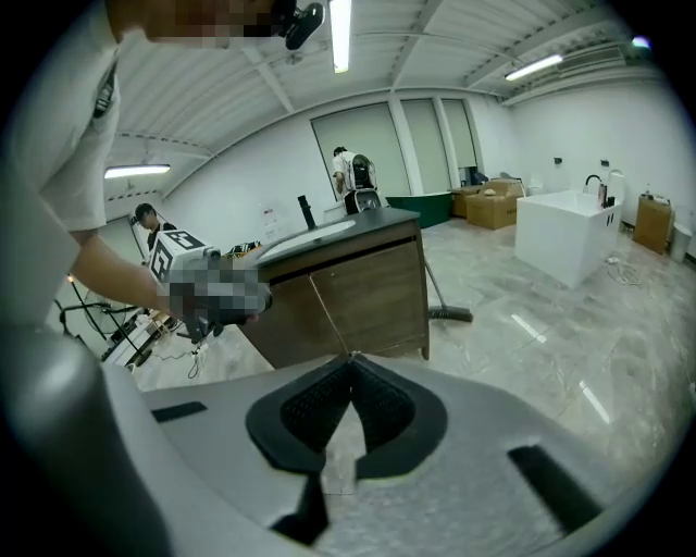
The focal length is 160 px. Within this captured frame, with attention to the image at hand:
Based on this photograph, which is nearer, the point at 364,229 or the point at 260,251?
the point at 364,229

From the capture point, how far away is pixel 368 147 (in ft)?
9.027

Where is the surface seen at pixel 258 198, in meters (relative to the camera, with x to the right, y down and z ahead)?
(-1.890, -1.526, 2.940)

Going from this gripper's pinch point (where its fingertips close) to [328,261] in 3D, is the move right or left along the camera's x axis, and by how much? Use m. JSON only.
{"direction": "left", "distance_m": 0.065}

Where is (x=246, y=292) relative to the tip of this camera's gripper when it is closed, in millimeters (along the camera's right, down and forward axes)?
(-130, -28, 87)

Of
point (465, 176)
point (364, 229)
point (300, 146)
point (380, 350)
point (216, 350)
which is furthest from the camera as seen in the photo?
point (465, 176)

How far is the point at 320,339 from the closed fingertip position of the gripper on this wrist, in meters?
0.612

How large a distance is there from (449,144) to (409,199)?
178.9cm

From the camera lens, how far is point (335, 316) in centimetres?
61.2

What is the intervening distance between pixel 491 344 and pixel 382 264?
0.805 m

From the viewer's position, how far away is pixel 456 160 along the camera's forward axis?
2.709m

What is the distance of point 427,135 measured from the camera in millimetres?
2611

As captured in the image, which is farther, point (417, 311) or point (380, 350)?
point (380, 350)

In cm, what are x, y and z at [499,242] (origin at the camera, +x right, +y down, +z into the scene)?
(180.8, -38.0, 158.8)

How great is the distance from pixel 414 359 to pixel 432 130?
407.0 centimetres

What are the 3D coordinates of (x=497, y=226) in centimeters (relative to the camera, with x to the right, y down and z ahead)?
(213.6, -67.8, 189.1)

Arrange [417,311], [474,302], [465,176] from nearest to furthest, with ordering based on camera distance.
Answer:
1. [417,311]
2. [474,302]
3. [465,176]

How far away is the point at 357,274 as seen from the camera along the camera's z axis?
54.3 centimetres

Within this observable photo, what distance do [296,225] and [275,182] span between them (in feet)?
3.175

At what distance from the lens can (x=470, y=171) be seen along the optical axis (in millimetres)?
2973

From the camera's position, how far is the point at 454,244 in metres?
1.898

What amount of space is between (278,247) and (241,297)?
1.938ft

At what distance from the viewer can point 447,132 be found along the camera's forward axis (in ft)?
8.055

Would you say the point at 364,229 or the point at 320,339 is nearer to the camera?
the point at 364,229

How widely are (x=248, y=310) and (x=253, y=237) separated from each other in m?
3.766

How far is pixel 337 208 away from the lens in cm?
268.6

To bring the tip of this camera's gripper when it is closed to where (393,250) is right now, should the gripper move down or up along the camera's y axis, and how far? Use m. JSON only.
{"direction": "up", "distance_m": 0.125}
